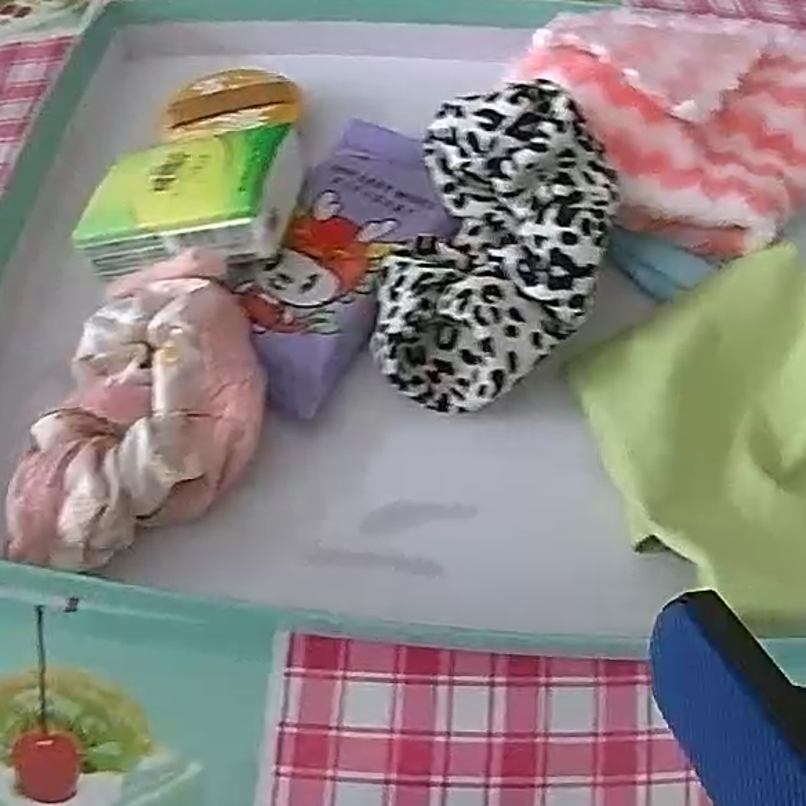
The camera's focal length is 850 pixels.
If a marble started at the pink towel at (705,131) and rolled straight toward the left edge of the photo, would it cross the photo's centre line? -> yes
To tow the tray at (57,145) closer to the centre of the photo, which side of it should the rope be tied to, right or left? -> right
Hit the green cloth at (733,435) from its left side, as seen in the image: would it move toward the picture's middle? -> no
